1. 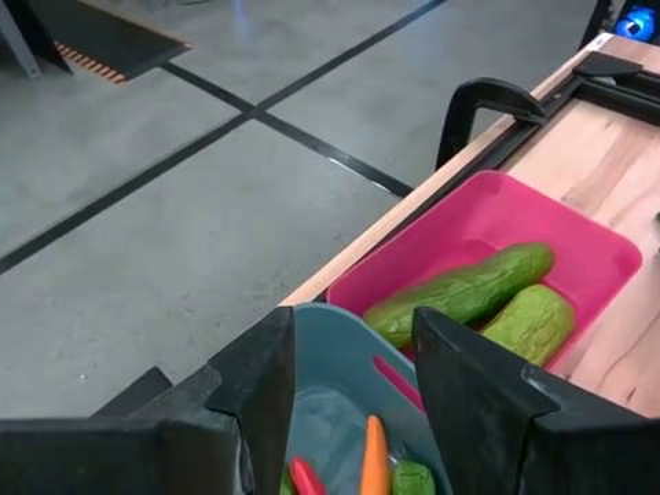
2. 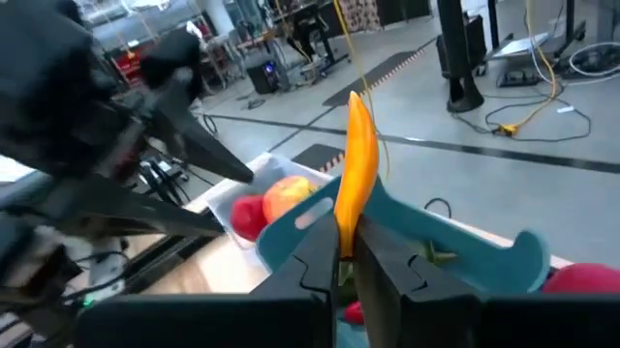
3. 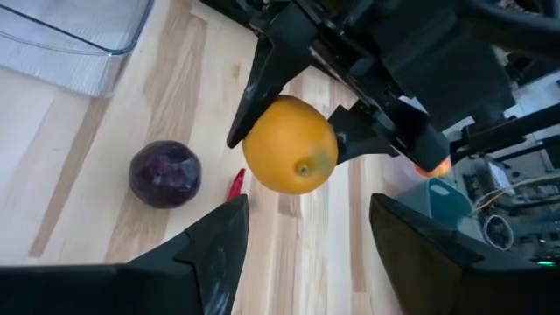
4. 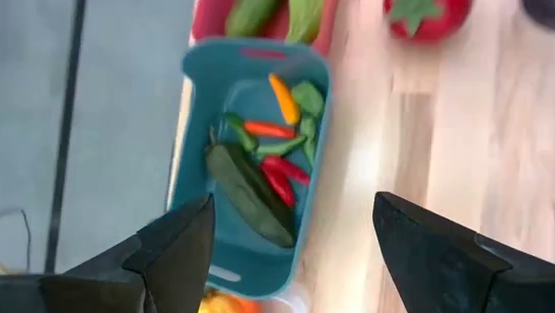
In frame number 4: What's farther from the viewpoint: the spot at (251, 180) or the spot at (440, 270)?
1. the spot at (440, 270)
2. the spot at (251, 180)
2
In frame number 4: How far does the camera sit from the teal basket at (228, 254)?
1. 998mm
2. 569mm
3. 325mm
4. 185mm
3
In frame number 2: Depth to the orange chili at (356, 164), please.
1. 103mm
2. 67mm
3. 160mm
1
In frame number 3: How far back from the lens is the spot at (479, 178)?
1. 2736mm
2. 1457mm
1
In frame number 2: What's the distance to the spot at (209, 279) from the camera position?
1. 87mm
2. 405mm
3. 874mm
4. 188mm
2
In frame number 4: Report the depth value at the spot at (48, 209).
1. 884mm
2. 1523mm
2
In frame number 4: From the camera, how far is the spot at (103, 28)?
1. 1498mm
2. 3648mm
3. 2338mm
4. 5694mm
1
